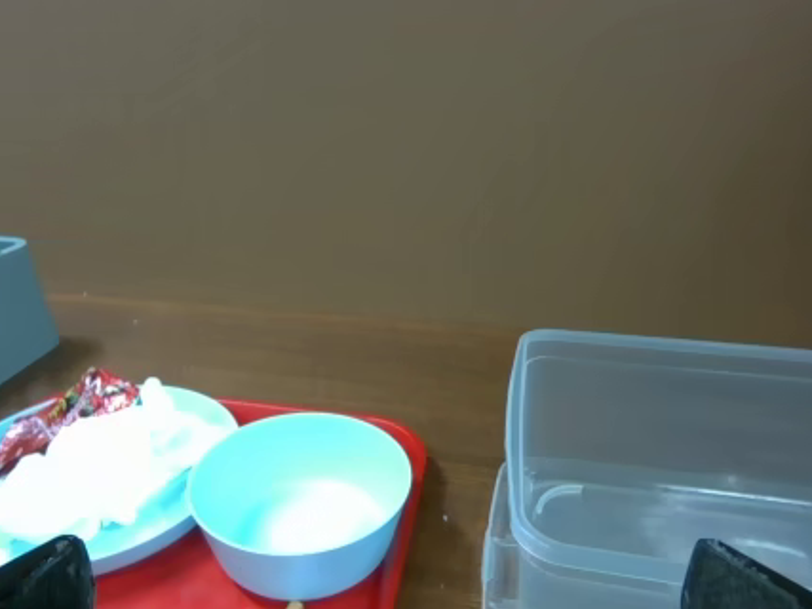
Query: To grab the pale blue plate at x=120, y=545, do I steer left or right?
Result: left
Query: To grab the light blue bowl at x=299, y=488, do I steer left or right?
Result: left
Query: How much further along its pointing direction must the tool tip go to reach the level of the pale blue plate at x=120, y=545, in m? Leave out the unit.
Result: 0.191
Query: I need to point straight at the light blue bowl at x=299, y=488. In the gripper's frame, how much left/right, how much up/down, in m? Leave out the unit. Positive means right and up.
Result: -0.057, -0.172
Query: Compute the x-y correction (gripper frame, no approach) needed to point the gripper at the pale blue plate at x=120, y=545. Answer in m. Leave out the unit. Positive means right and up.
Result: -0.150, -0.175
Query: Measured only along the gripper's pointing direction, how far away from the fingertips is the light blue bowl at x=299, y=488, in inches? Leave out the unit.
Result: 9.4
